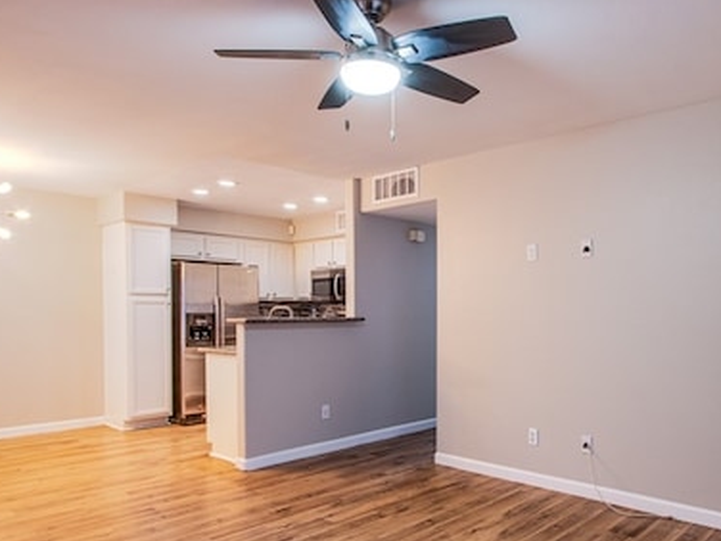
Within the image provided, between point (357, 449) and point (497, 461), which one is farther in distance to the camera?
point (357, 449)

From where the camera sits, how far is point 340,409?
16.6ft

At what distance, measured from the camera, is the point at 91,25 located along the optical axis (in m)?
2.63

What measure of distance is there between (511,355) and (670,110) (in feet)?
6.36

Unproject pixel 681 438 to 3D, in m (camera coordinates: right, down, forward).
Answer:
(1.94, 1.01, 3.01)

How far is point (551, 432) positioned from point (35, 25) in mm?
3641

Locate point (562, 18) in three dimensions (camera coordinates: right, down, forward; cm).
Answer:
(86, -106, 230)

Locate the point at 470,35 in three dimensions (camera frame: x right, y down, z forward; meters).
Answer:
(0.41, -0.85, 2.02)

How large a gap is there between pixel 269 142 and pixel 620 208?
2.53 metres

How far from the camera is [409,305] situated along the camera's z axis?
5632 mm

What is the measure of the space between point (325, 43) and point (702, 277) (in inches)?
95.9

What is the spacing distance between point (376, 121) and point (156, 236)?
376cm

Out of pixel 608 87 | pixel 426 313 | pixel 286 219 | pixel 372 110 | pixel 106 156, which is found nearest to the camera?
pixel 608 87

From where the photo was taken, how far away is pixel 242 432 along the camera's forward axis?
14.7 ft

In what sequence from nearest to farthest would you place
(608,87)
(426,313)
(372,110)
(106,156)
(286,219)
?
(608,87)
(372,110)
(106,156)
(426,313)
(286,219)

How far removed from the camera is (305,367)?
485 cm

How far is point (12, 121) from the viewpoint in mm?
4052

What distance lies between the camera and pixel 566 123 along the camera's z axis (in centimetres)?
354

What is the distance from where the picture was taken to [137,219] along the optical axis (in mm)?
6374

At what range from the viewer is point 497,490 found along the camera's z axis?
3.70 m

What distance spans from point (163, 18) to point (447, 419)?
10.9 feet

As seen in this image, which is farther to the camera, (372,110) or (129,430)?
(129,430)

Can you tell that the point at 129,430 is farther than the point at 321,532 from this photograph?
Yes
